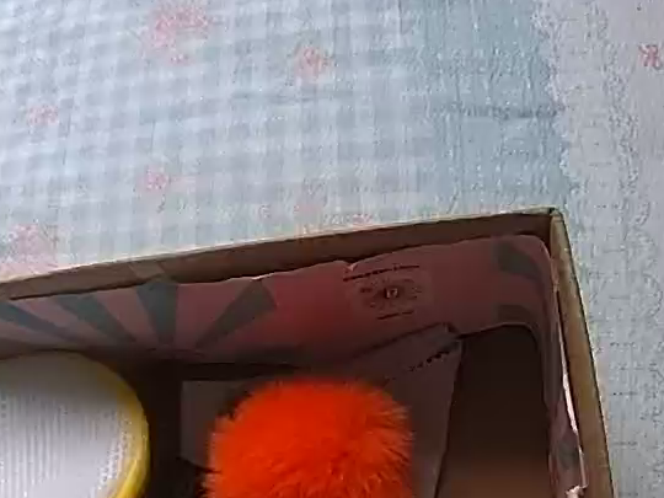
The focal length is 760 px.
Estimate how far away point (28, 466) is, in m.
0.293
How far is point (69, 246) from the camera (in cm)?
38.7
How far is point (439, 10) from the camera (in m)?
0.358
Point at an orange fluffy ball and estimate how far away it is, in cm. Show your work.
Position in the image: (310, 490)
Edge pixels: (205, 478), (411, 478)
Apparent span = 411 − 205 = 206 px
Real span ≈ 7.1 cm
Distance = focal length × real span ÷ apparent span = 760 × 7.1 ÷ 206 = 26.2 cm
